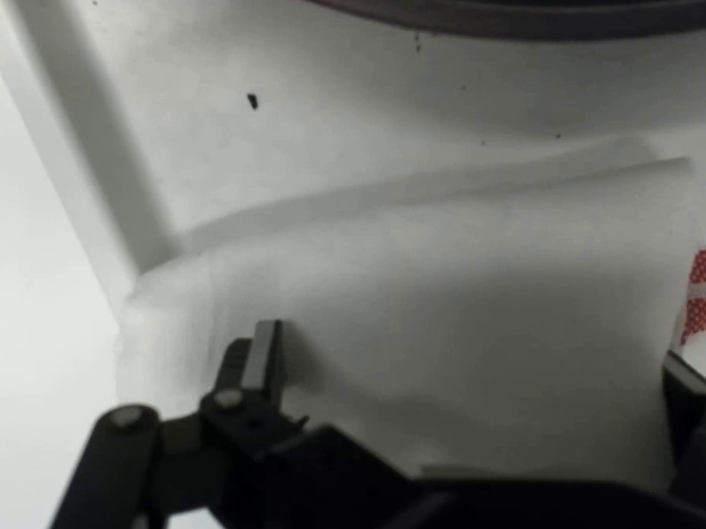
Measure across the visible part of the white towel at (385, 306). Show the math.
Real span ~ 14.8 cm
Opposite edges: (134, 291), (675, 324)
Span in pixels = sqrt((675 - 134)**2 + (324 - 291)**2) = 542 px
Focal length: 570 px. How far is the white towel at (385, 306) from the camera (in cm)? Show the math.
Distance from the camera = focal length * real span / span in pixels = 570 * 14.8 / 542 = 15.6 cm
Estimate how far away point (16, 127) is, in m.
0.186
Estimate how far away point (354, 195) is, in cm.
17.9
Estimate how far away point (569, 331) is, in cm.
14.8
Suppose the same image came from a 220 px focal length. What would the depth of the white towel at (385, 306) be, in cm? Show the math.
Distance from the camera = focal length * real span / span in pixels = 220 * 14.8 / 542 = 6.0 cm
